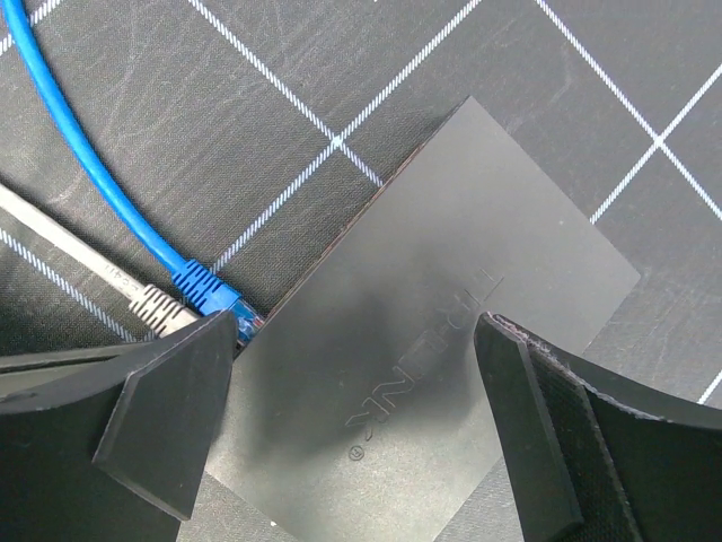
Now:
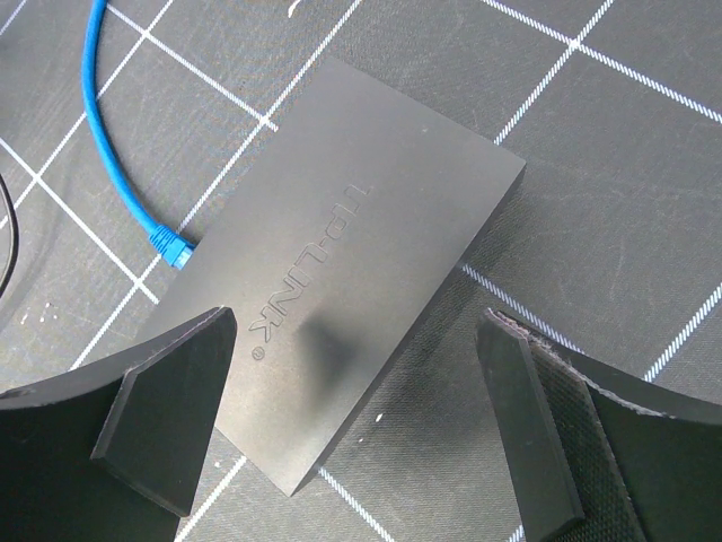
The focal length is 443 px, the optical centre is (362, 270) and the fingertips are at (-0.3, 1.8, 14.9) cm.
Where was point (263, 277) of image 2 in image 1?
[365, 362]
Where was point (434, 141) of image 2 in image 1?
[568, 236]
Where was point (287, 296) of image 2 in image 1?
[395, 389]
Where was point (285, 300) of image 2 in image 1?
[393, 394]
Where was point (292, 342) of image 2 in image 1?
[399, 442]
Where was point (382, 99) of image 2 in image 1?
[523, 173]
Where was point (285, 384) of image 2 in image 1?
[388, 487]
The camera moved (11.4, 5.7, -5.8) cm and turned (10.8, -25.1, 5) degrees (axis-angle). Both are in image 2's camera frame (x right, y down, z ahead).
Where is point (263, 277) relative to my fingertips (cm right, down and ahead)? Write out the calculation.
Match in image 1: (365, 362)
Lens distortion: small
Without the rotation = (365, 362) rotated by (-10.8, 25.1, -5) degrees = (595, 461)
Disparity in x = 595 - 263 = 332 px
Pixels from centre = 595 - 362 = 233 px
Depth = (focal length × move right - pixels from centre × move ahead) / disparity = (443 × 11.4 - 233 × (-5.8)) / 332 = (5050.2 - (-1351.4)) / 332 = 6401.6 / 332 = 19.3 cm
Right of the camera = (x - centre x) × depth / focal length = (263 - 362) × 19.3 / 443 = -4.3 cm
Down from the camera = (y - centre y) × depth / focal length = (277 - 270) × 19.3 / 443 = 0.3 cm
From the fingertips = (right, down, depth) - fingertips = (-4.3, 0.3, 19.3) - (-0.3, 1.8, 14.9) = (-4.0, -1.5, 4.4) cm
Is that point where the fingertips would close? no
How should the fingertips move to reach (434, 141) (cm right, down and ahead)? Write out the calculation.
Match in image 1: (568, 236)
Lens distortion: small
Without the rotation = (568, 236) rotated by (-10.8, 25.1, -5) degrees = (888, 288)
Disparity in x = 888 - 434 = 454 px
Pixels from centre = 888 - 362 = 526 px
Depth = (focal length × move right - pixels from centre × move ahead) / disparity = (443 × 11.4 - 526 × (-5.8)) / 454 = (5050.2 - (-3050.8)) / 454 = 8101 / 454 = 17.8 cm
Right of the camera = (x - centre x) × depth / focal length = (434 - 362) × 17.8 / 443 = 2.9 cm
Down from the camera = (y - centre y) × depth / focal length = (141 - 270) × 17.8 / 443 = -5.2 cm
From the fingertips = (right, down, depth) - fingertips = (2.9, -5.2, 17.8) - (-0.3, 1.8, 14.9) = (3.2, -7.0, 2.9) cm
Is that point where the fingertips would close? no
